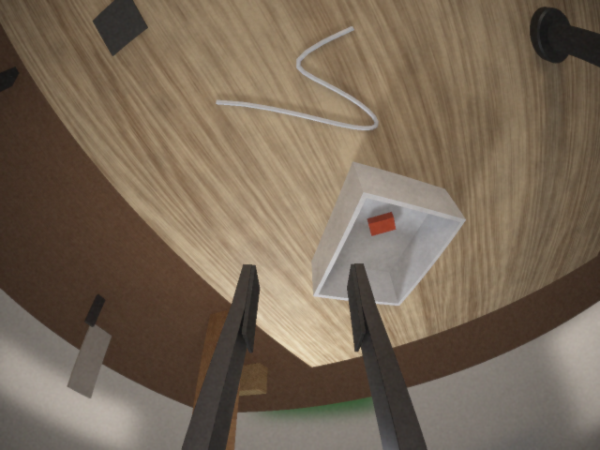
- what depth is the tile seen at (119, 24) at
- I'd estimate 0.249 m.
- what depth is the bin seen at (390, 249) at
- I'd estimate 0.513 m.
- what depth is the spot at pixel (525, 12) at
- I'd estimate 0.226 m.
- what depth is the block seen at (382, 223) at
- I'd estimate 0.451 m.
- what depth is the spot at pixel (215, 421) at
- I'd estimate 0.075 m.
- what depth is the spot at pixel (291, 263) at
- I'd estimate 0.538 m.
